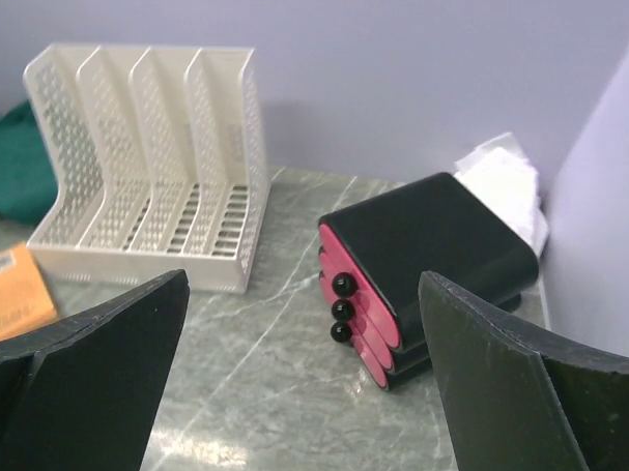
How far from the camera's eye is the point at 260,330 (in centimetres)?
60.5

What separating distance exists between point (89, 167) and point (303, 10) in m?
0.466

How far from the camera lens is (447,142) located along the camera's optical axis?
730 millimetres

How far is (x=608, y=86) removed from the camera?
1.939 feet

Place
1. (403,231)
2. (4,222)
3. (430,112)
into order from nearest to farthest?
(403,231) < (430,112) < (4,222)

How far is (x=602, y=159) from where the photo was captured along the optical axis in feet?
1.891

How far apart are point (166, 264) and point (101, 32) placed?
44.5cm

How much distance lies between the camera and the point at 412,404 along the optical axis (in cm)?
53.3

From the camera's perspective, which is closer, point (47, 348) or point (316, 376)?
point (47, 348)

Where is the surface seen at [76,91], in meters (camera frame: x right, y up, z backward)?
(-0.399, 0.241, -0.673)

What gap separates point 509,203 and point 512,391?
66.9 centimetres

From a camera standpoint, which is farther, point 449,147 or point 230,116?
point 449,147

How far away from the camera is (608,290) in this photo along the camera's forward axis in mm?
512

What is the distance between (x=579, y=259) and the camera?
59.4cm

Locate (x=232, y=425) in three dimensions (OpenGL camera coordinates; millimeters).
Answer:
(-105, -244, -521)

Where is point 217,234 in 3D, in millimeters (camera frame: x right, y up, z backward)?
(-172, 2, -720)

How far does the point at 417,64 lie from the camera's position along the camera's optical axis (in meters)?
0.638

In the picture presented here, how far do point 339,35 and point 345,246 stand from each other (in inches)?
14.28

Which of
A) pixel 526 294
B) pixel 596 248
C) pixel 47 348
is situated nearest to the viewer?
pixel 47 348

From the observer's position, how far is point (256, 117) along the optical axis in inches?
24.91

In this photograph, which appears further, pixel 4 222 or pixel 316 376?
pixel 4 222

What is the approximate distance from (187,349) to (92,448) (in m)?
0.531

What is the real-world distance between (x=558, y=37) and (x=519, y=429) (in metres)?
0.658
